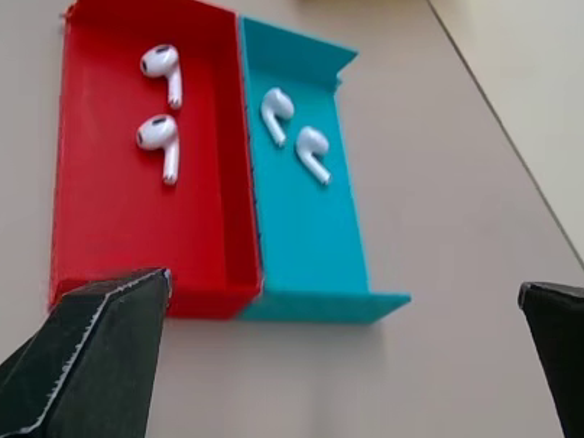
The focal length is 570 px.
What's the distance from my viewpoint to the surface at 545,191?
Approximately 0.389m
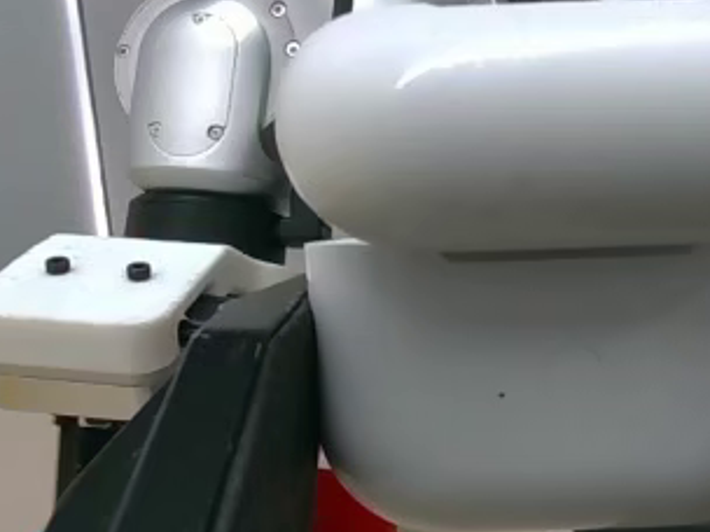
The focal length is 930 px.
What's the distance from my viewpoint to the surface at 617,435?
Approximately 0.086m
